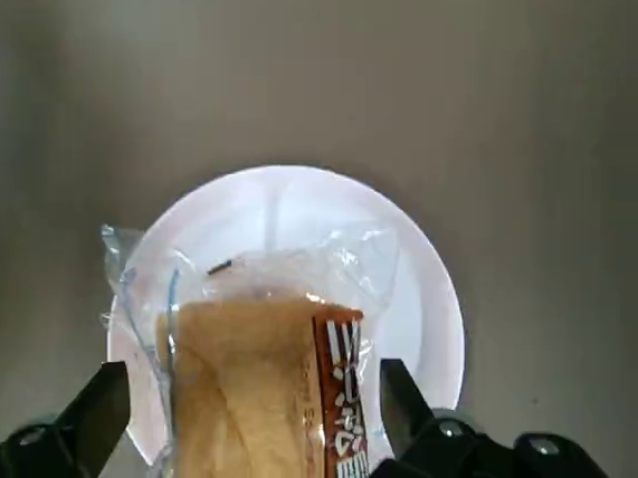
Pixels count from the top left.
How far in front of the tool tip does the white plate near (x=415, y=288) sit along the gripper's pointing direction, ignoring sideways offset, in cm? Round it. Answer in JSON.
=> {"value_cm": 8}
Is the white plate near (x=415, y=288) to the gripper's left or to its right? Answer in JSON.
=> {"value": "right"}
